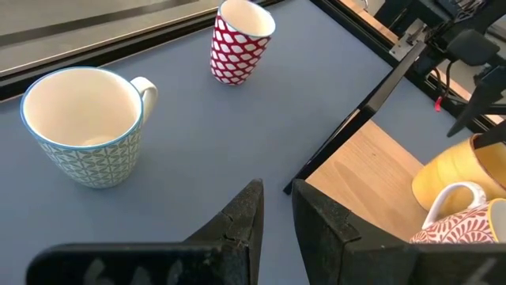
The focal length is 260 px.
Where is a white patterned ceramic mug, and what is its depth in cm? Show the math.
Location: (87, 109)
Edge pixels: (65, 172), (99, 69)
Apparent size = sqrt((99 - 65)^2 + (172 - 69)^2) = 108 px
Real size: about 9.7 cm
Distance from the camera = focal length * real size / apparent size = 260 * 9.7 / 108 = 23.4 cm
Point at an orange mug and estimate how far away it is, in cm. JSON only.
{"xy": [464, 163], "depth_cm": 30.2}
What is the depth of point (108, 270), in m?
0.035
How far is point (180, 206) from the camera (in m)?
0.296
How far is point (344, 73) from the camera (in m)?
0.559
